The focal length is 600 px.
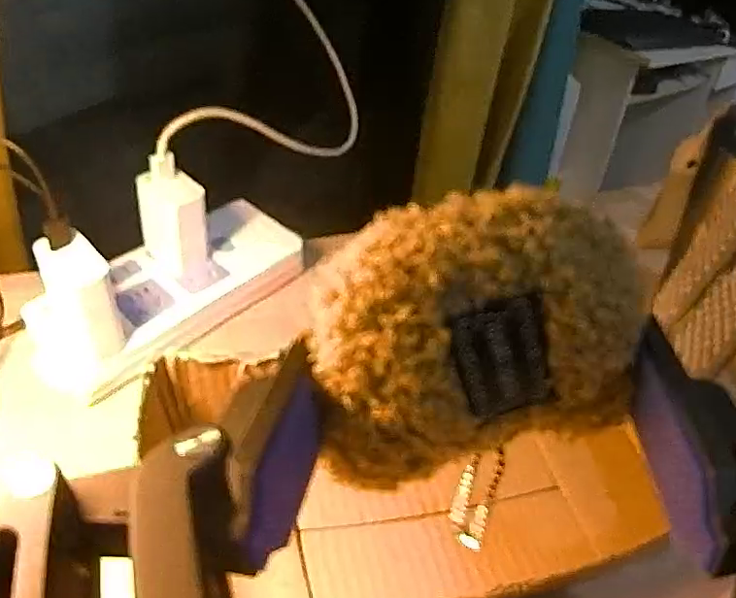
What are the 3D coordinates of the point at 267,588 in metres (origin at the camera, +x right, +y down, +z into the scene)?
(-0.051, 0.137, 0.255)

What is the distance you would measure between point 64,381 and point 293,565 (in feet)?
0.559

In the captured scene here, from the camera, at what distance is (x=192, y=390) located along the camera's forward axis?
28.2cm

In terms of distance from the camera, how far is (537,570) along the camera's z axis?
0.880 feet

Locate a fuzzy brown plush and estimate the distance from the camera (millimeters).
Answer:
[473, 330], 95 millimeters

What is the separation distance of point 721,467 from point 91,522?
0.089m

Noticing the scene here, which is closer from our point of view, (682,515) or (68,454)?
(682,515)

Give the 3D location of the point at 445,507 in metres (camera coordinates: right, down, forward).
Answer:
(0.036, 0.109, 0.293)

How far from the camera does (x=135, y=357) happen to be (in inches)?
12.97

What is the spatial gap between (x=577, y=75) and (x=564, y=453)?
0.990m

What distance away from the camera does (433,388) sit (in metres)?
0.097

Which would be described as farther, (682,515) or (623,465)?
(623,465)

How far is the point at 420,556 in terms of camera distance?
0.895ft

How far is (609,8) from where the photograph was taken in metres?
1.219

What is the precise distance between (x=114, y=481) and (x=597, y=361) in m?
0.082

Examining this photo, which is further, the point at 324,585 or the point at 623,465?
the point at 623,465

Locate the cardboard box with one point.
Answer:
(483, 534)

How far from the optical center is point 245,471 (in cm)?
8.3

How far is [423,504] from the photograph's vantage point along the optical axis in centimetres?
29.5
